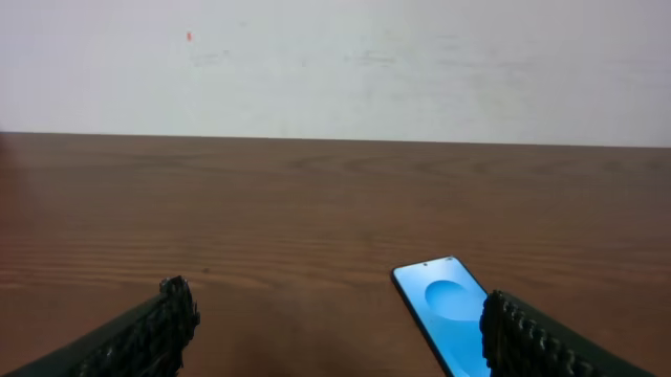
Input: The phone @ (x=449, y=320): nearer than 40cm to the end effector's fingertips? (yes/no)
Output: Yes.
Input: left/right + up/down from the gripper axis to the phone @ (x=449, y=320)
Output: Right by 9.4cm / down by 15.4cm.
